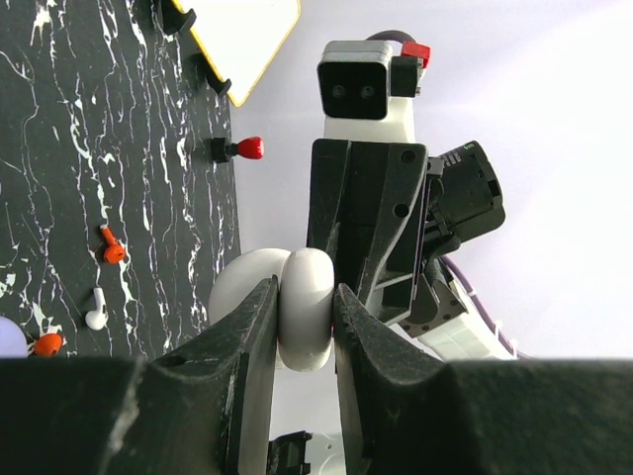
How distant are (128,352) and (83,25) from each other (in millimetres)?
279

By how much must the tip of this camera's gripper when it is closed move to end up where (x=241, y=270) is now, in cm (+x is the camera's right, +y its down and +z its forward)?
(-2.5, -0.7, 0.7)

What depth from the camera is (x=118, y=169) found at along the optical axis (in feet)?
1.141

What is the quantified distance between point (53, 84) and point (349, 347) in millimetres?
297

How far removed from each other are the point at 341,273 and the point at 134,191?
247mm

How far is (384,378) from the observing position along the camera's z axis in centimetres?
6.0

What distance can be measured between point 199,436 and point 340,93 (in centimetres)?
22.0

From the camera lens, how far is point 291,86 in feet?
2.434

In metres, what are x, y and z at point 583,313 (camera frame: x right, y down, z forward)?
(0.530, 0.141, 0.741)

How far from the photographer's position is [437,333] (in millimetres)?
357

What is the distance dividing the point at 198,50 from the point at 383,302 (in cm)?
49.8

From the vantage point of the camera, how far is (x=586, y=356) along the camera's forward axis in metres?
0.751

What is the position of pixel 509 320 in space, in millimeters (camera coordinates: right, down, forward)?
(395, 157, 758)

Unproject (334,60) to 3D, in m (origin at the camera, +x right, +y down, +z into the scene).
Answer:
(0.015, -0.103, 0.221)

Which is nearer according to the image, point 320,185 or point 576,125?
point 320,185

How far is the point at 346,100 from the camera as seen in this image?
0.788 ft

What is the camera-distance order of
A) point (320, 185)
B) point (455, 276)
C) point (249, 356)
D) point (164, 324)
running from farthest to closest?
point (164, 324) → point (455, 276) → point (320, 185) → point (249, 356)

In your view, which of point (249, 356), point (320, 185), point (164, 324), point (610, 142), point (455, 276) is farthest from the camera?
point (610, 142)

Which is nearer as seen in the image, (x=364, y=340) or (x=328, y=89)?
(x=364, y=340)

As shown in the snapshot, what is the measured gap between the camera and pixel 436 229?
0.321 meters

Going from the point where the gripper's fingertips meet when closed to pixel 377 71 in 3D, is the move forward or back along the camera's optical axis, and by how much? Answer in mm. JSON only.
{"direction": "forward", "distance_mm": 72}

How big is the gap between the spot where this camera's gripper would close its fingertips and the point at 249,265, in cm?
2.5

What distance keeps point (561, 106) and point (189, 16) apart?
2.131 ft

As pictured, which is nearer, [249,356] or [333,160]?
[249,356]

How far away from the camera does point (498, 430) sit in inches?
1.19

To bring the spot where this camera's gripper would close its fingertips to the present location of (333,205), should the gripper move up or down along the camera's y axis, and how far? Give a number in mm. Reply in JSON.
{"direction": "up", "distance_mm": 38}

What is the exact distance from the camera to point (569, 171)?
2.325 feet
